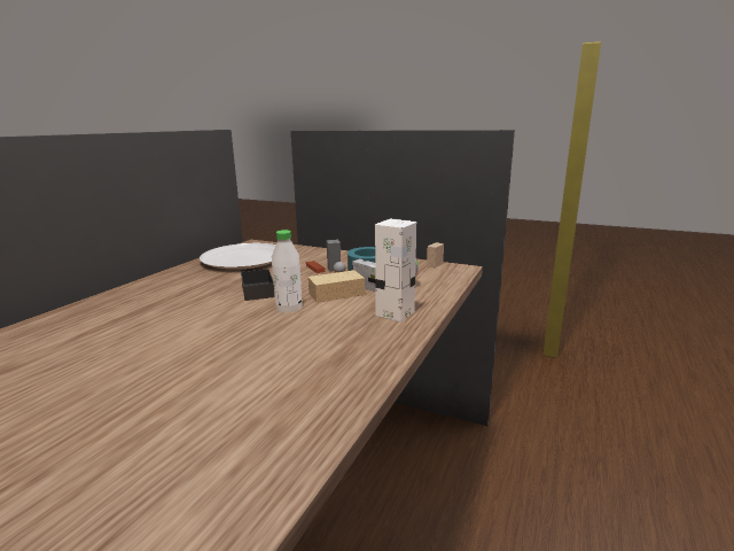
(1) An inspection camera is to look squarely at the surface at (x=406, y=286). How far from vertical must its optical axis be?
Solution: about 90°
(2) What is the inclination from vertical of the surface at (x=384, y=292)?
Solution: about 0°
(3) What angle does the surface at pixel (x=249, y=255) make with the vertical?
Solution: about 89°
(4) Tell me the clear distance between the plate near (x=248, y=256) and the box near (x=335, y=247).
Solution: about 14 cm
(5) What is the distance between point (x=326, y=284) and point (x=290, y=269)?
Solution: about 10 cm
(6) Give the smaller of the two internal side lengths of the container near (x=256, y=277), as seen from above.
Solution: about 6 cm
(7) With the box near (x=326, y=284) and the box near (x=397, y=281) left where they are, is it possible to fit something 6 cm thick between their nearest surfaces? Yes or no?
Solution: yes
